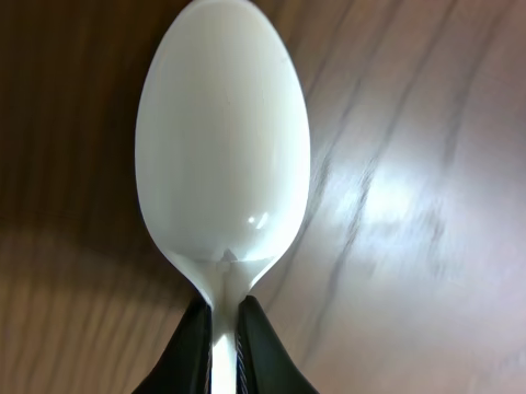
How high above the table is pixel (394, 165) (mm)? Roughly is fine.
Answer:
0mm
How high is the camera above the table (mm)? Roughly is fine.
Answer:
72mm
